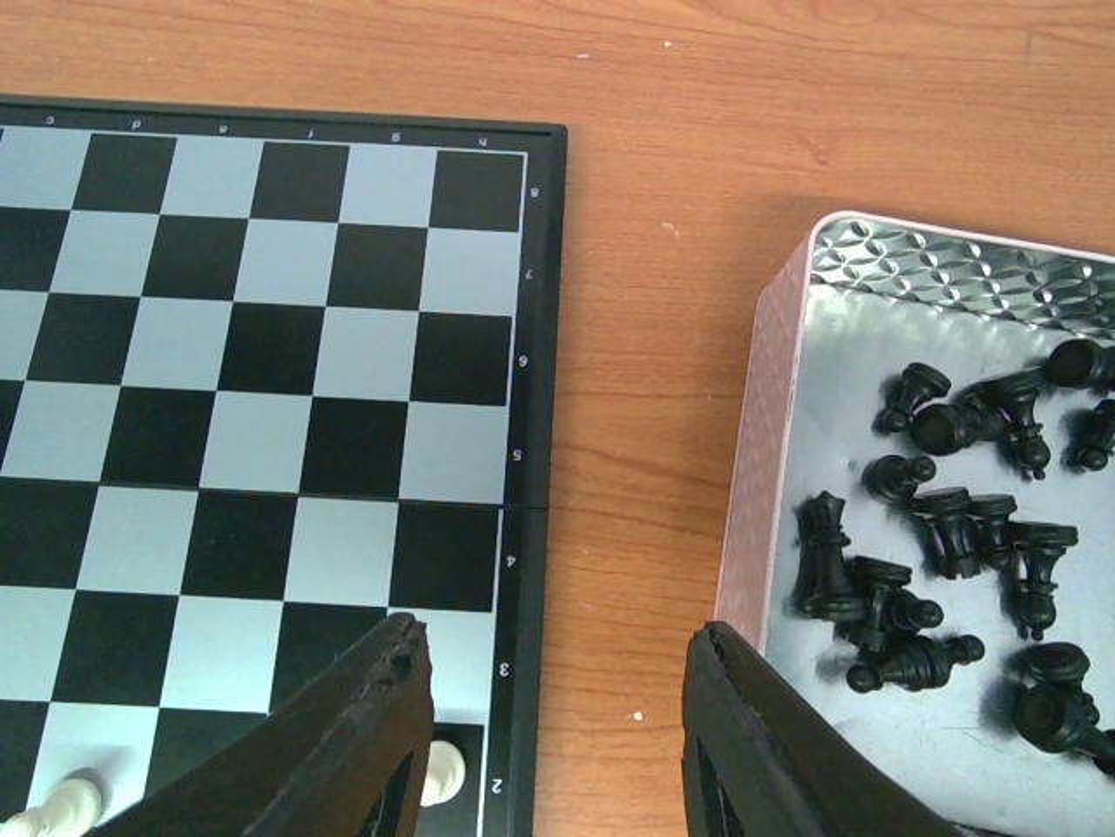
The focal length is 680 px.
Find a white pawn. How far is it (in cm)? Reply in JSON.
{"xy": [72, 809], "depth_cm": 18.4}
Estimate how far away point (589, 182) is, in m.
0.262
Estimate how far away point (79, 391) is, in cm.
22.1
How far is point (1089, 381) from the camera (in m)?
0.229
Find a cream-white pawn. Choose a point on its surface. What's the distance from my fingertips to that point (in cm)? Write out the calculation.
Where the fingertips would meet: at (567, 647), depth ~ 9.6 cm
Cream-white pawn: at (443, 785), depth ~ 18.8 cm
Forward = object depth - fingertip depth = 18.8 - 9.6 = 9.2 cm
Right of the fingertips ~ -3.3 cm
Down from the fingertips ~ 7.0 cm
Total distance = sqrt(forward**2 + right**2 + down**2) = sqrt(9.2**2 + (-3.3)**2 + 7.0**2) = 12.0 cm
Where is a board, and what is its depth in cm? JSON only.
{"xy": [281, 321], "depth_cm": 22.9}
